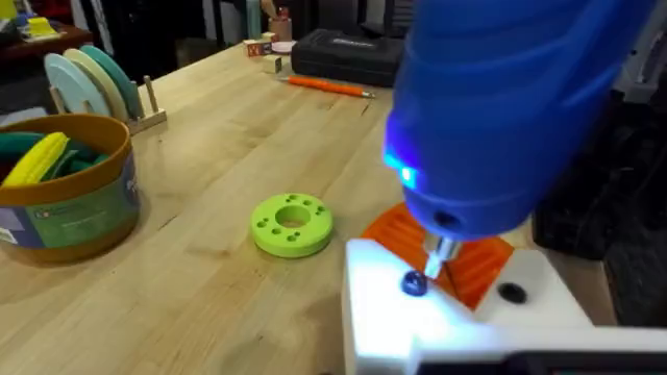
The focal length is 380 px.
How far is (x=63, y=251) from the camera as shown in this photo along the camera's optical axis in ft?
1.145

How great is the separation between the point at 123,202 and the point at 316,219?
190mm

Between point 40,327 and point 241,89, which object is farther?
point 241,89

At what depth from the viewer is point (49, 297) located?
1.089ft

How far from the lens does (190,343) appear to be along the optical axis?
304mm

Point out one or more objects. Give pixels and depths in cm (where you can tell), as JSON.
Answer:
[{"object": "white holder", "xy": [438, 319]}, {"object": "screw", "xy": [413, 283]}, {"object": "green disc", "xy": [292, 224], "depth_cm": 42.2}]

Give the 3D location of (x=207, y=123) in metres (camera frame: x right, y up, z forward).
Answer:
(-0.199, 0.110, 0.616)

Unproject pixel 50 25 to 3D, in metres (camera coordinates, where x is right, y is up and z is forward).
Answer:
(-1.035, 0.614, 1.402)

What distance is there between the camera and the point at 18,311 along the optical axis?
319 millimetres

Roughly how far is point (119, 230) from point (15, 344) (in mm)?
120

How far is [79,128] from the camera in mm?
409

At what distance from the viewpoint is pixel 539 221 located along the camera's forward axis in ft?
1.388

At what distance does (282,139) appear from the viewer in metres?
0.586

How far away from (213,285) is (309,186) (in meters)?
0.183

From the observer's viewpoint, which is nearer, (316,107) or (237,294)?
(237,294)

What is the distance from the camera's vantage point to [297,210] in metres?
0.423

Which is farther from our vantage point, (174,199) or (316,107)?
(316,107)

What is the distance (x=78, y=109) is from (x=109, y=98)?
5.7 centimetres
